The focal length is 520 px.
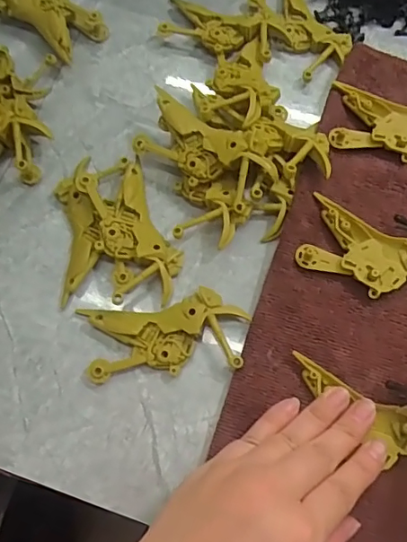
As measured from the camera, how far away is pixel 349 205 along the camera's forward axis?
1.113 feet

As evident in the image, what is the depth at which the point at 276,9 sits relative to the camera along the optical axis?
0.41 m

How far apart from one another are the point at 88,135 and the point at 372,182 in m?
0.20

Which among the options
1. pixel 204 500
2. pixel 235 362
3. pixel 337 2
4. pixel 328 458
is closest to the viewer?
pixel 204 500

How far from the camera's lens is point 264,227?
0.35 m

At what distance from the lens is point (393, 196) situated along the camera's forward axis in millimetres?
343

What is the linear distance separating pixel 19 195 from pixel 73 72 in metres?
0.11

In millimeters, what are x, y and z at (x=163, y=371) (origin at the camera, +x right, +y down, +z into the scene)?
(-25, 62, 321)

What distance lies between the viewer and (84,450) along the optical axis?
1.015 feet

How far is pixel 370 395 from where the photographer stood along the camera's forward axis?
0.30m

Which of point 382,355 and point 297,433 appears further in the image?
point 382,355

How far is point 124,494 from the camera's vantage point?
0.30m

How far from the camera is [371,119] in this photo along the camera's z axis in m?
0.35

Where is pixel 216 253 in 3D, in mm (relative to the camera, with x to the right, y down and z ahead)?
(8, -12, 342)

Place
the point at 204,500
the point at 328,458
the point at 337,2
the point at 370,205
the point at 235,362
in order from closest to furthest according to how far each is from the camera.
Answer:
the point at 204,500 < the point at 328,458 < the point at 235,362 < the point at 370,205 < the point at 337,2

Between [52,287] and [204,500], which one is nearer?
[204,500]

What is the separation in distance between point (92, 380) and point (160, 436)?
5.3 cm

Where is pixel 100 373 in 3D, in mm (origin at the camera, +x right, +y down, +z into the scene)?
(-62, 62, 314)

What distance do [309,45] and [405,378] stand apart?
10.03 inches

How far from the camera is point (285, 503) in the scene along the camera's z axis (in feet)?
0.78

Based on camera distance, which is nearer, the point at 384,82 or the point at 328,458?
the point at 328,458

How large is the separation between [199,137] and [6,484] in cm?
33.5

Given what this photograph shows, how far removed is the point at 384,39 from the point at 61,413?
35.9 cm
